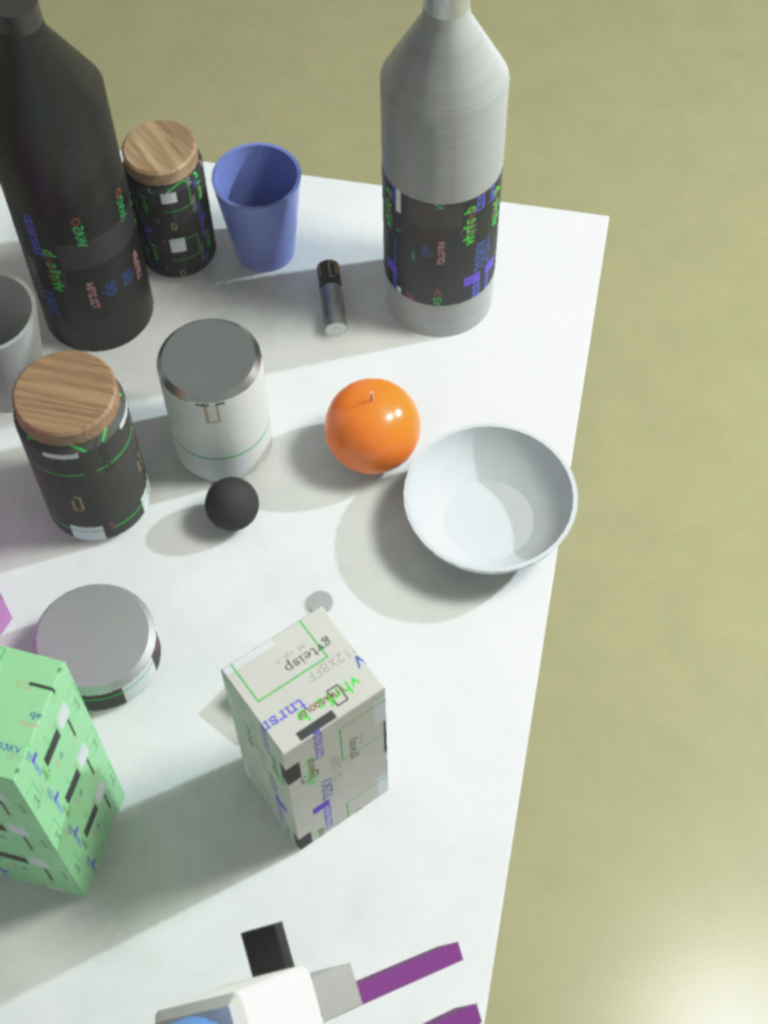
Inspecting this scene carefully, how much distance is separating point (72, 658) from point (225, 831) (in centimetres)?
15.7

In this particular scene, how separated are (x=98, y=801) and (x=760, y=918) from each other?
0.87 meters

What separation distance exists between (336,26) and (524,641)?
144.4 cm

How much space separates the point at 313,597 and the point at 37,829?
291 mm

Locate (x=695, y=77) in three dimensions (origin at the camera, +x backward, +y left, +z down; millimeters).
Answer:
(-2201, -447, -624)

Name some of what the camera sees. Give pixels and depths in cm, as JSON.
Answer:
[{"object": "bottle", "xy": [68, 187], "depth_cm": 105.8}, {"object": "cup", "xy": [257, 186], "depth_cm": 124.1}]

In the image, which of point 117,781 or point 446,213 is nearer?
point 117,781

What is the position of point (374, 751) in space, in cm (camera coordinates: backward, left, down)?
(-95.1, 0.6, 14.9)

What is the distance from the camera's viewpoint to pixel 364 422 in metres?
1.10

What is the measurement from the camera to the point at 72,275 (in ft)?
3.72

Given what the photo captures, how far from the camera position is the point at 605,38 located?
2245 mm

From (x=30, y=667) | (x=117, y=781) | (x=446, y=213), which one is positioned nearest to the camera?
(x=30, y=667)

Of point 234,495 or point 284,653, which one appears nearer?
point 284,653

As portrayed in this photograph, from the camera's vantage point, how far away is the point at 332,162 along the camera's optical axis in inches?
83.76

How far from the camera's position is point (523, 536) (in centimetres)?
112.0

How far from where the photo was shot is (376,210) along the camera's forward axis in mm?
1287

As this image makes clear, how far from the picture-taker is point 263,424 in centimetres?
112.3

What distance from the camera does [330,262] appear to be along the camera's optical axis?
123.6 centimetres
